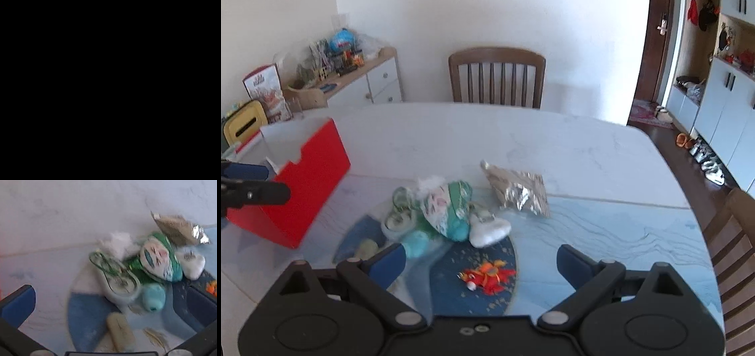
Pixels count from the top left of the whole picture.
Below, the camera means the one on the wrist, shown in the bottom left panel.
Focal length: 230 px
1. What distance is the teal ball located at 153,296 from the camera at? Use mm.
299mm
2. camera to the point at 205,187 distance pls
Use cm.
56.3cm
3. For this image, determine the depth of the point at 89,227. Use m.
0.397m
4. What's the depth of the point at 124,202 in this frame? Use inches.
18.1in
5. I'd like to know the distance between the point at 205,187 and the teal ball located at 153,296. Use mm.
415mm
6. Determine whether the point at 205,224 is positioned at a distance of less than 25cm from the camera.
No
